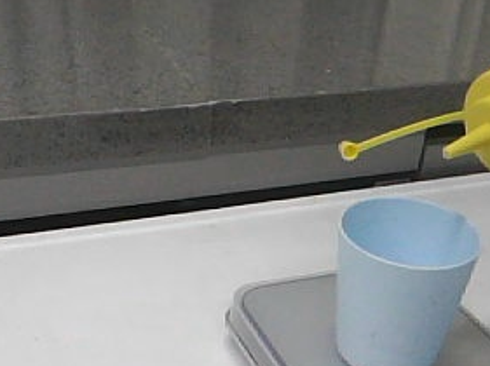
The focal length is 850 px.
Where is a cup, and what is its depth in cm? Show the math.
Position in the image: (407, 250)
Opposite edges: (336, 286), (463, 290)
Apparent span = √((463 - 336)² + (290 - 286)²) = 127 px
True span ≈ 6.8 cm
Distance from the camera = focal length · true span / apparent span = 850 · 6.8 / 127 = 45.5 cm
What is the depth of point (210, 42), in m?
0.773
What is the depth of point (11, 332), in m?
0.546
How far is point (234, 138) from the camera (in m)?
0.666
